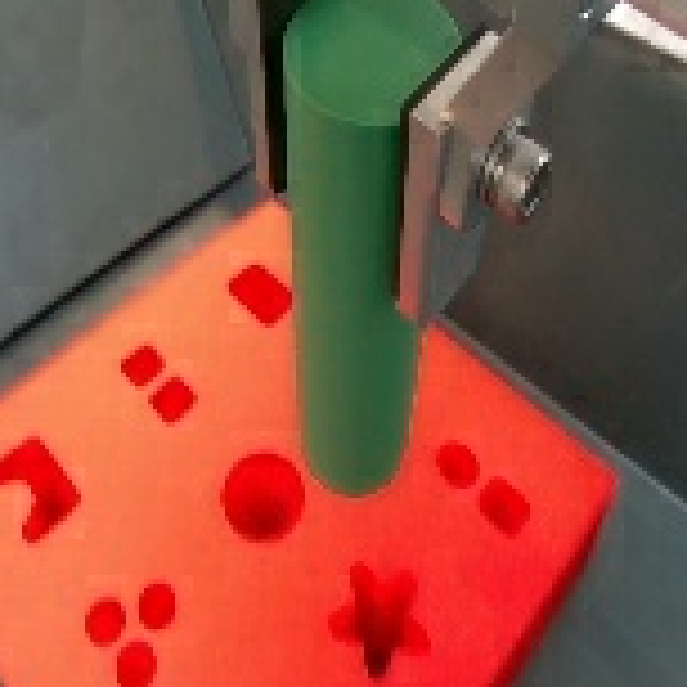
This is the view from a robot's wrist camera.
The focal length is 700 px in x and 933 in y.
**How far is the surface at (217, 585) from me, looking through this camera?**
roughly 27.7 cm

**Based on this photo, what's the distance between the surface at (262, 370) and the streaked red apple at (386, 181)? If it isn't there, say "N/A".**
N/A

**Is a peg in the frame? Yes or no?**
yes

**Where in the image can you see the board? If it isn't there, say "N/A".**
(213, 639)

